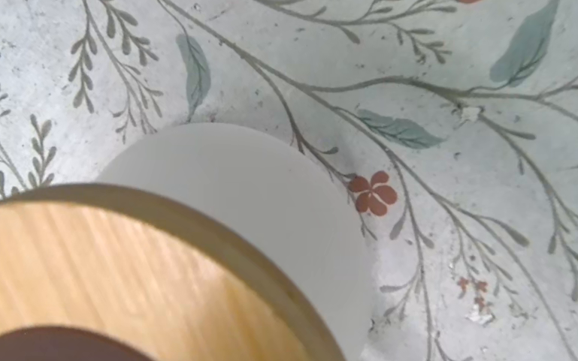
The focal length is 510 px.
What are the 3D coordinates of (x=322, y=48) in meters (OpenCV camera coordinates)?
(0.011, -0.041, 0.165)

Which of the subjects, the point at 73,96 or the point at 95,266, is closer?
the point at 95,266

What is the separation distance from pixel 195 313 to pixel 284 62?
0.11 meters

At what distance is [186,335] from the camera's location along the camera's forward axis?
0.249 ft

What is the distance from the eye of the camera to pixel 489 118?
0.16 m

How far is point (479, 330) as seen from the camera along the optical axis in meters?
0.18

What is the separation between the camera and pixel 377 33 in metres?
0.16

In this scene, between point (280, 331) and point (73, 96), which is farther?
point (73, 96)

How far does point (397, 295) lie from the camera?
179mm

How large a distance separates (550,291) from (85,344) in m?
0.15

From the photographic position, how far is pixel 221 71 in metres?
0.17

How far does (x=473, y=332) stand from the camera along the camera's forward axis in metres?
0.18

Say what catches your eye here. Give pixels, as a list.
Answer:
- white cup (275,195)

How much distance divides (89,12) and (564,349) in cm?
19.5

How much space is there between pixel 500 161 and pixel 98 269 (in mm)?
133

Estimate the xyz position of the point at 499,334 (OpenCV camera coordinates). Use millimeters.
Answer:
(73, 50, 178)

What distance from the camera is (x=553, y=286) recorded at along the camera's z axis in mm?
172
